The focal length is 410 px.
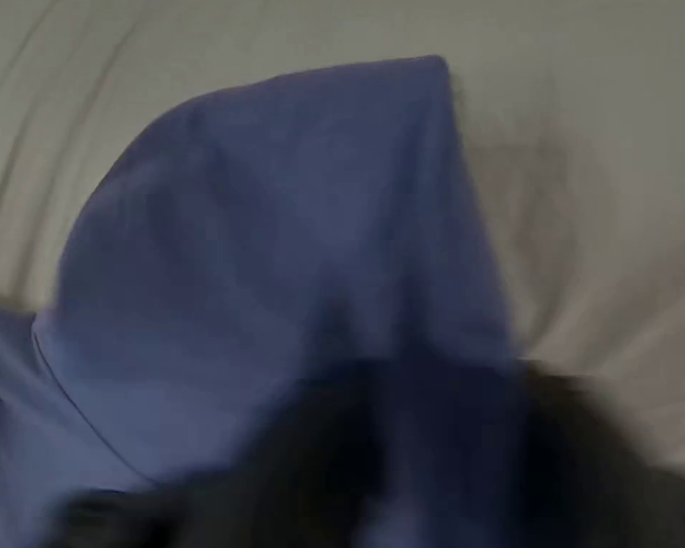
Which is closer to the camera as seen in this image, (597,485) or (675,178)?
(597,485)

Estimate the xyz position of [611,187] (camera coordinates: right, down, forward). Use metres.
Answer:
(0.082, -0.025, 0.105)

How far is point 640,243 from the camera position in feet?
0.322

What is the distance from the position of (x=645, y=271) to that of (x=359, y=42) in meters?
0.139

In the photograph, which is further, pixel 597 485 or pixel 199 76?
pixel 199 76

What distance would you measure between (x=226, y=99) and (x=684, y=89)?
0.578 feet

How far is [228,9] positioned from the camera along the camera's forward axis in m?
0.186

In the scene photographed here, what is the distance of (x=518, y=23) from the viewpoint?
13.1 cm

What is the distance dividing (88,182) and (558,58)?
8.49 inches

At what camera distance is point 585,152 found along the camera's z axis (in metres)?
0.110

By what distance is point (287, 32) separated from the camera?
16.5cm

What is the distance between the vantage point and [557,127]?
4.56 inches

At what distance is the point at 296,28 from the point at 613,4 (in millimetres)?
145

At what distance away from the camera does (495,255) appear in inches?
4.40

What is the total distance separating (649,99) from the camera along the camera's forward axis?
10.6cm

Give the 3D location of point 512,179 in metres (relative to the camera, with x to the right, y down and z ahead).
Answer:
(0.052, -0.029, 0.116)

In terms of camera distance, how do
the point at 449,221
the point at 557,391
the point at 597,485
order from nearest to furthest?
the point at 597,485 < the point at 557,391 < the point at 449,221

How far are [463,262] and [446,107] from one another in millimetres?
53

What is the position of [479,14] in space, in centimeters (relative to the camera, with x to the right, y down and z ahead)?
(5.3, -10.6, 13.8)

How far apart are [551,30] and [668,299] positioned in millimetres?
113

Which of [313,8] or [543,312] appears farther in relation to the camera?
[313,8]

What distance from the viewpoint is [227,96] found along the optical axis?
0.477 ft

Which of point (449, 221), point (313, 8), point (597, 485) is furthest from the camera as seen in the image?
point (313, 8)
